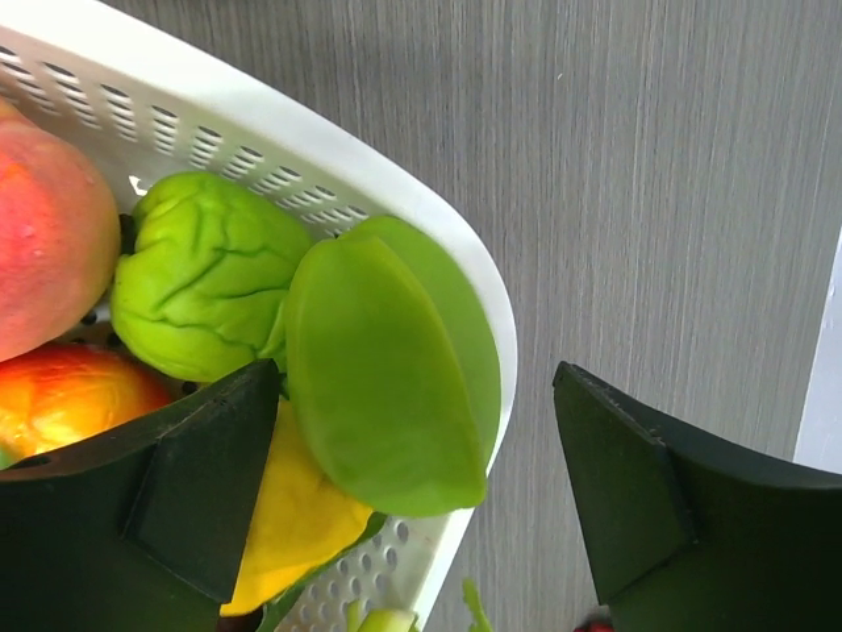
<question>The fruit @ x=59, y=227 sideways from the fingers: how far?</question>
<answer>left by 86 mm</answer>
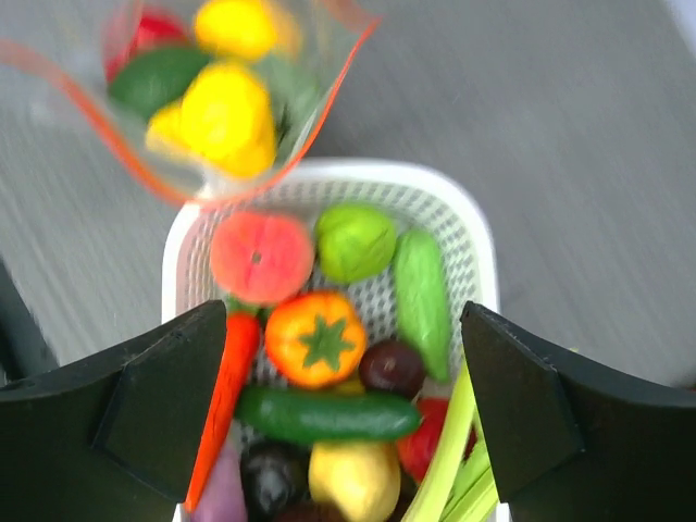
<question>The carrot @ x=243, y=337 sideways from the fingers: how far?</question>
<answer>left by 82 mm</answer>
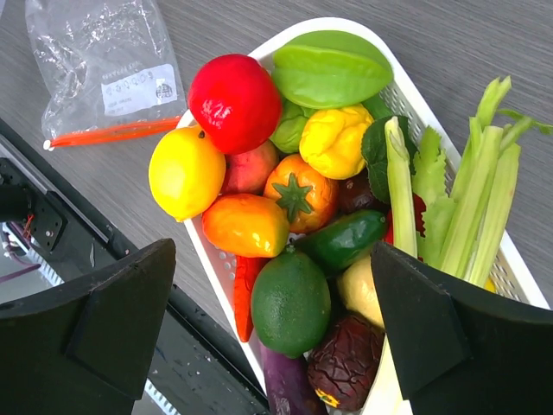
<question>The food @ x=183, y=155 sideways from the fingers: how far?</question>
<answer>left by 78 mm</answer>
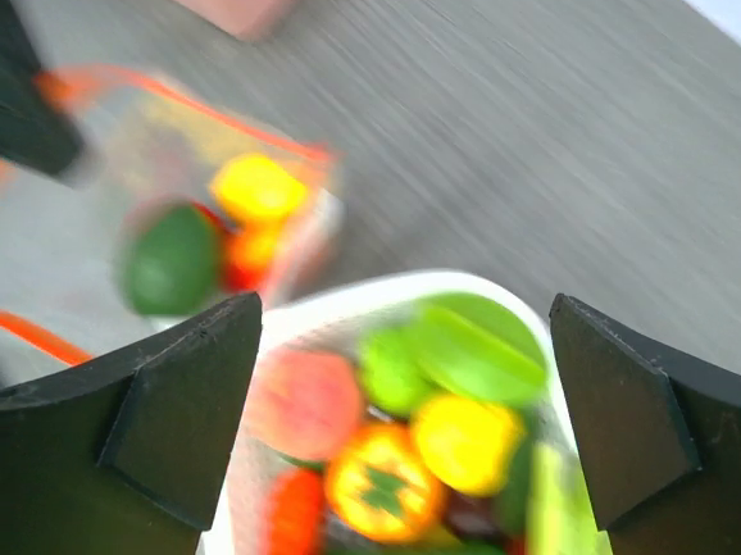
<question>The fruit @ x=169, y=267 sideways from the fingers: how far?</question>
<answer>left by 156 mm</answer>
